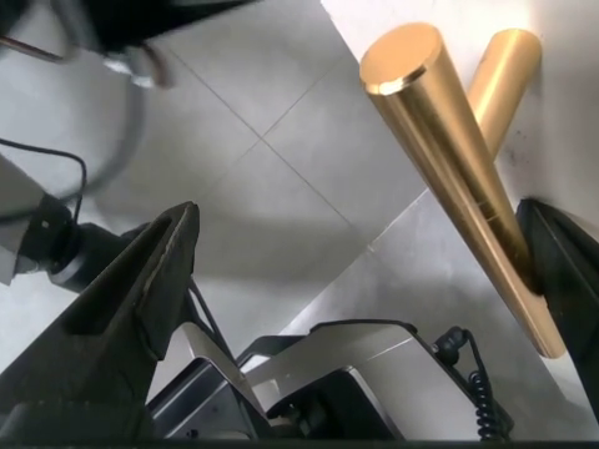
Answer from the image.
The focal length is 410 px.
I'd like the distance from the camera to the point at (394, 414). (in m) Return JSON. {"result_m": 0.720}
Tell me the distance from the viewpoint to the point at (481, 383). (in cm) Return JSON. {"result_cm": 68.2}
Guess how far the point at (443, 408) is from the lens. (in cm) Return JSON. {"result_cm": 69.1}
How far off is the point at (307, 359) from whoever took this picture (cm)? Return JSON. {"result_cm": 81.9}
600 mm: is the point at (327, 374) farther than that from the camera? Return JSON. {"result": true}
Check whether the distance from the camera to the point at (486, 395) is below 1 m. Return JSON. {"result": true}
